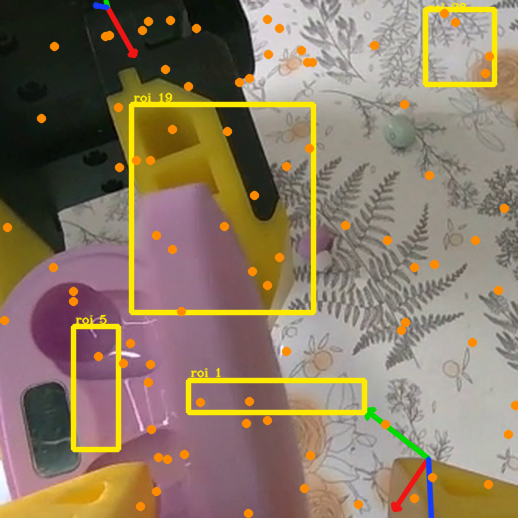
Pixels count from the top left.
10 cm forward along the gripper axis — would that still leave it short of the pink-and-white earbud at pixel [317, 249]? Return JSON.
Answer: {"result": true}
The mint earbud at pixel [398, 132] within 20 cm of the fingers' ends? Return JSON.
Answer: {"result": false}
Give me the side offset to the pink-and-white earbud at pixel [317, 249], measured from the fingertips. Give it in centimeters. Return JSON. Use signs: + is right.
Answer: {"right_cm": 3.1}
